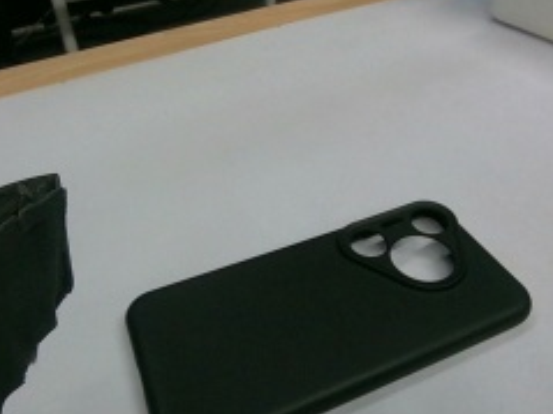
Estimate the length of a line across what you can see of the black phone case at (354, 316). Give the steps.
Real size ≈ 16.2 cm
Opposite edges: (144, 388), (503, 267)
Size in the image = √((503 - 144)² + (388 - 267)²) = 379 px
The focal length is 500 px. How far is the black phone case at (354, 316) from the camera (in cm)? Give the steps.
Depth = focal length · real size / size in the image = 500 · 16.2 / 379 = 21.4 cm
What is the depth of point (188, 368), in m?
0.191
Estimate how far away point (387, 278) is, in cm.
22.3
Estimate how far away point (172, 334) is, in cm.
20.3
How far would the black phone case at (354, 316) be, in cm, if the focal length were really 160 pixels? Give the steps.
Depth = focal length · real size / size in the image = 160 · 16.2 / 379 = 6.8 cm
